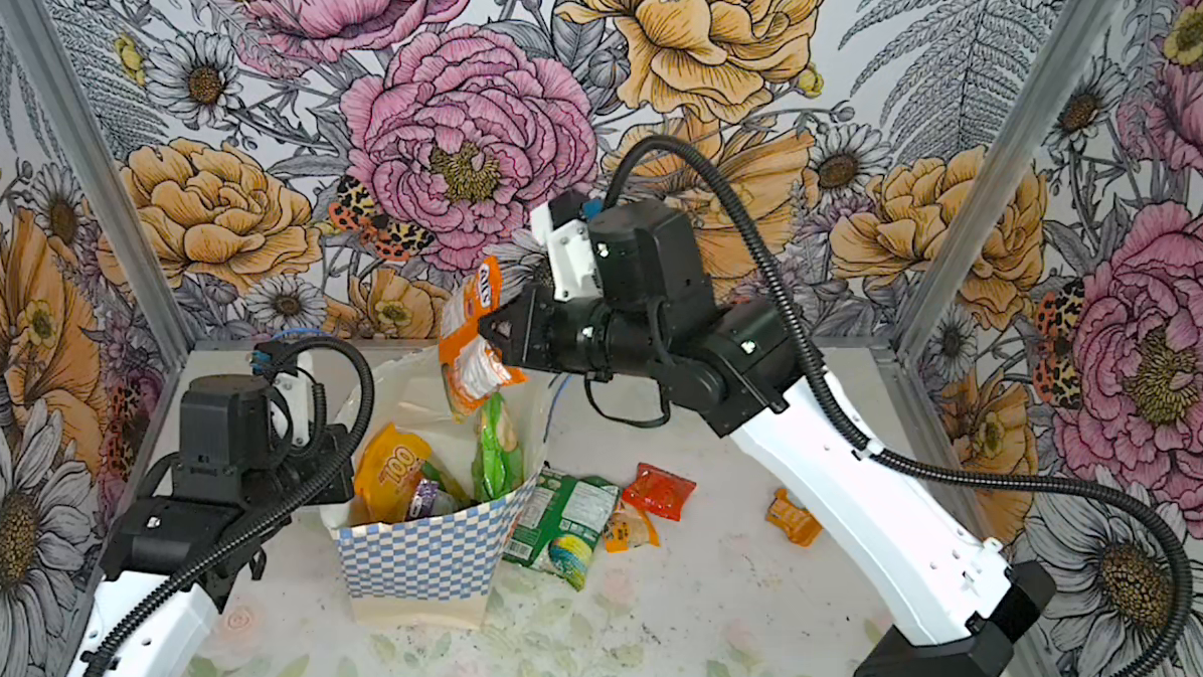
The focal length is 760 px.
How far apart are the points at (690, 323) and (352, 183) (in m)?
0.673
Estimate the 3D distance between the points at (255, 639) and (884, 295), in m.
1.055
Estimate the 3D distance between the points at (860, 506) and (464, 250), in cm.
77.5
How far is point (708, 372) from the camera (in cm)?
48.4
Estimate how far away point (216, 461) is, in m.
0.543
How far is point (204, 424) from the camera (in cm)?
53.7
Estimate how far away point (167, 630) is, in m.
0.465
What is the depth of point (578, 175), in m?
1.041
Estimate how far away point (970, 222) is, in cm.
107.8
